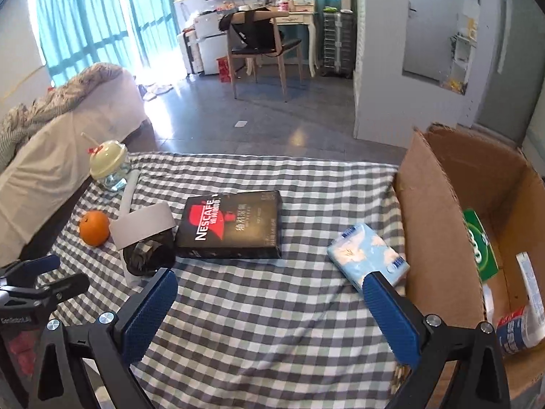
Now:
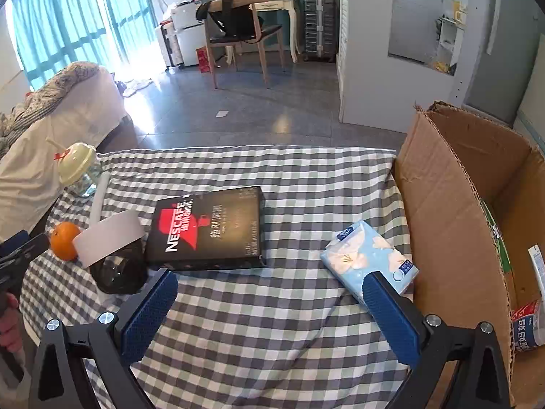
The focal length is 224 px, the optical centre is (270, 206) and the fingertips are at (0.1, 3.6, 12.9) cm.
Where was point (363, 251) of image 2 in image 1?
[362, 247]
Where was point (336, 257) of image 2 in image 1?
[340, 251]
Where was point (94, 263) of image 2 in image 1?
[126, 246]
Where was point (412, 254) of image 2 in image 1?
[405, 253]
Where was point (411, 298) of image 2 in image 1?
[403, 291]
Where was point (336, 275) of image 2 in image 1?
[340, 267]
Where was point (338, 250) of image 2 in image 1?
[342, 246]
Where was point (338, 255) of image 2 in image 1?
[341, 249]
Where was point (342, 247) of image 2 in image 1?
[345, 243]
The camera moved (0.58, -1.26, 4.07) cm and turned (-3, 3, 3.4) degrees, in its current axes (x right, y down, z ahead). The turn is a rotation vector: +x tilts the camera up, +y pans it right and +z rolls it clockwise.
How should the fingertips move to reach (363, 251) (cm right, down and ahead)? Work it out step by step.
Same point in image 1: (362, 247)
Lens distortion: small
Corrected for the turn = (362, 247) rotated by (3, -3, -3.4) degrees = (350, 229)
Parallax in y = 229 - 251 = -22 px
Pixels from centre = 229 - 206 = 23 px
Depth = (focal length * move down - pixels from centre * move ahead) / parallax = (224 * (-1.26) - 23 * 4.07) / (-22) = (-282.24 - 93.61) / (-22) = -375.85 / (-22) = 17.1 cm
Right of the camera: about 7.7 cm
Down from the camera: about 3.7 cm
From the fingertips = (right, down, depth) - fingertips = (7.7, 3.7, 17.1) - (0.1, 3.6, 12.9) = (7.6, 0.1, 4.2) cm
Would closing now pinch that exact spot? no
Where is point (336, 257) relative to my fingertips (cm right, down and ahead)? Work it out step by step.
Same point in image 1: (340, 251)
Lens distortion: too large to triangulate
Depth: about 17.7 cm
Right of the camera: about 5.5 cm
Down from the camera: about 4.3 cm
From the fingertips = (right, down, depth) - fingertips = (5.5, 4.3, 17.7) - (0.1, 3.6, 12.9) = (5.4, 0.7, 4.8) cm
Would closing now pinch that exact spot? no
